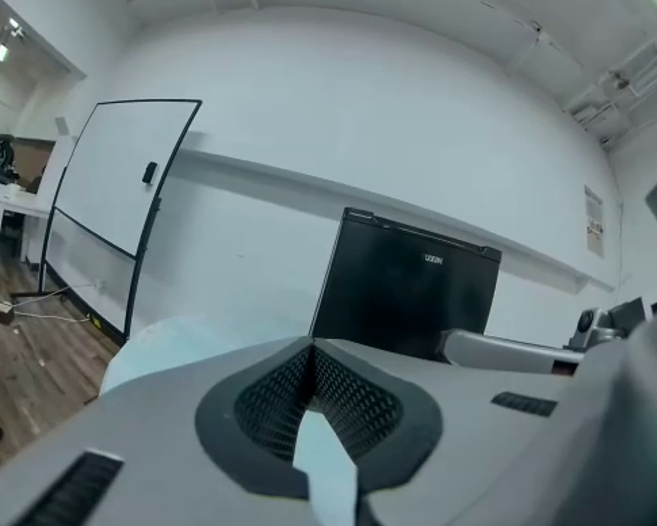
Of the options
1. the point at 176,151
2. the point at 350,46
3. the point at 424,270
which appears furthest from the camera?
the point at 350,46

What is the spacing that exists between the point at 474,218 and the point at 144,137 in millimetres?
1826

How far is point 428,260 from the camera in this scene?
418 millimetres

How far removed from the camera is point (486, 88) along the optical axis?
0.933 metres

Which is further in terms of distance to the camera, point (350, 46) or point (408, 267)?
point (350, 46)

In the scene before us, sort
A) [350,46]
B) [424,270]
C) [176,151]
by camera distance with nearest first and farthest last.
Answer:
[424,270] → [176,151] → [350,46]

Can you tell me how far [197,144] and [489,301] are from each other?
142.0cm

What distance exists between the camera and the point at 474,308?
0.423m

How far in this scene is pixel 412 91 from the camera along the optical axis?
0.919 metres

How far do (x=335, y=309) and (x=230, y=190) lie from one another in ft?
3.211

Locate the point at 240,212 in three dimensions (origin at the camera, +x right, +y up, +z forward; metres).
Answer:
(-0.488, 0.274, 1.046)

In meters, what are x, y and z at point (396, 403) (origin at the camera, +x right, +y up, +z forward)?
(0.022, -0.046, 0.061)

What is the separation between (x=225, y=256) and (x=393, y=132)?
113.4 centimetres

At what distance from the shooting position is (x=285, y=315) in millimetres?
1061

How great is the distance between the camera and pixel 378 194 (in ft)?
3.027

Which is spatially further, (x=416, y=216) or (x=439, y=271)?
(x=416, y=216)

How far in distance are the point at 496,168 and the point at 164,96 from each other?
7.267 ft

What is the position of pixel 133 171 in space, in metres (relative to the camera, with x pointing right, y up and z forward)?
(-1.009, 0.440, 0.729)

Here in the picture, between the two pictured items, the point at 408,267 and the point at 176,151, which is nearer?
the point at 408,267

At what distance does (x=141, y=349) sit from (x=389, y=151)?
4.020 feet

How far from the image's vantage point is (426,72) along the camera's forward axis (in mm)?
920

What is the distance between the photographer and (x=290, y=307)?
1061 mm

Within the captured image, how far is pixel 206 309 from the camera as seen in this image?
3.463ft
